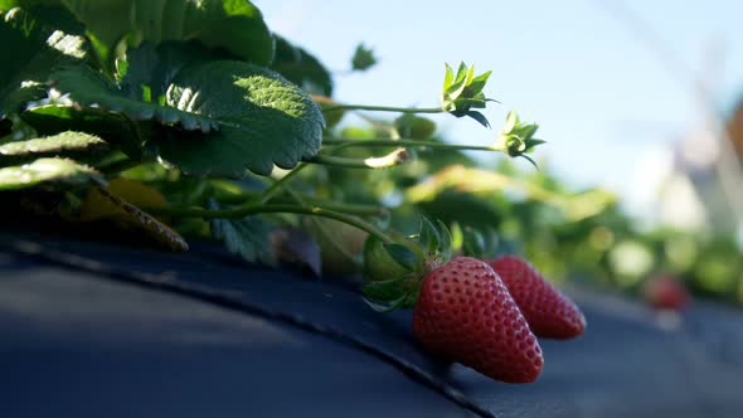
The actual distance between the red strawberry located at (476, 321) and the green leaf located at (242, 121) is close to 3.3 inches.
The distance between the lens and the strawberry stem located at (270, 208) is 13.1 inches.
Between the strawberry calyx located at (403, 266) and the strawberry stem located at (270, 208), the distance is 1.7 inches.
The picture puts the strawberry calyx located at (403, 266) at a depth of 12.9 inches.
For the red strawberry located at (476, 321) versus the point at (247, 348), closer to the camera is the point at (247, 348).
The green leaf located at (242, 121) has a depth from the camera of 12.0 inches.
The offset in depth of the point at (550, 312) relative to the point at (164, 301) is 4.1 inches.
Along the camera's viewing axis, the point at (402, 287) is 13.1 inches out.
